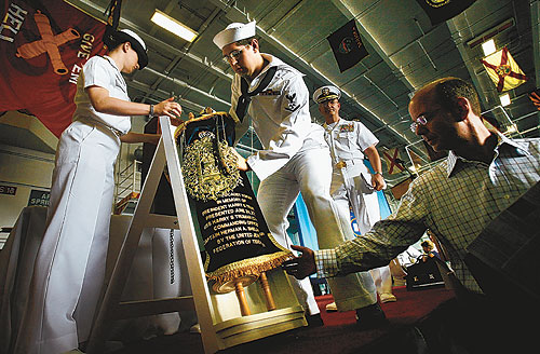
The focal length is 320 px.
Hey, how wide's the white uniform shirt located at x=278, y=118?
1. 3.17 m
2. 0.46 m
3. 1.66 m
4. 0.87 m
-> 2.
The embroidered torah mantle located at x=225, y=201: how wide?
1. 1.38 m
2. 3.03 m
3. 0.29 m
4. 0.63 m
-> 3.
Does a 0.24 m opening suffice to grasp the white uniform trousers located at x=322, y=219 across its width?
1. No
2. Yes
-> 1.
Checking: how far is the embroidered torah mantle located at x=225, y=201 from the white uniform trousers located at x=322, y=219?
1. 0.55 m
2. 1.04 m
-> 1.
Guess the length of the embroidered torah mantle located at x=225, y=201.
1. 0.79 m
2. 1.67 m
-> 1.
